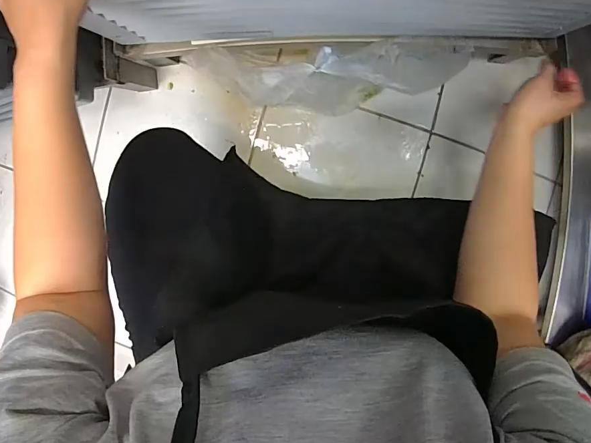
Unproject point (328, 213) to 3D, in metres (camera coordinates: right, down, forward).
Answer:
(0.042, -0.009, 0.521)

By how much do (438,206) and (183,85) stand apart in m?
0.486

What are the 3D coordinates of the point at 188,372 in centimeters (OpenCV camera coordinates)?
(-5.3, 7.9, 19.7)

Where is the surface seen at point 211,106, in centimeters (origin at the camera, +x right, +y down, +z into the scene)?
(-14.7, -20.7, 70.8)

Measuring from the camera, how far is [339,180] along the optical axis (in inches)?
28.58

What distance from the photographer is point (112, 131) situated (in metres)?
0.721

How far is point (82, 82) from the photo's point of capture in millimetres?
474

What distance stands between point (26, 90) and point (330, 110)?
530 mm

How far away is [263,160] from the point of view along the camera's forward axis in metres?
0.723

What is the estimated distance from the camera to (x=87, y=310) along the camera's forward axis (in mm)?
272

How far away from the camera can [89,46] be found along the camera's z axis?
1.552 ft

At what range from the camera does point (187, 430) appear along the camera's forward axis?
0.162 m

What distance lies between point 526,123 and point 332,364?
0.315 meters

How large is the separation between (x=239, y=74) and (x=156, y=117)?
0.756 feet

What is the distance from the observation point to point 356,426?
197mm

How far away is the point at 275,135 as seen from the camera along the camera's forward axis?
2.354 ft
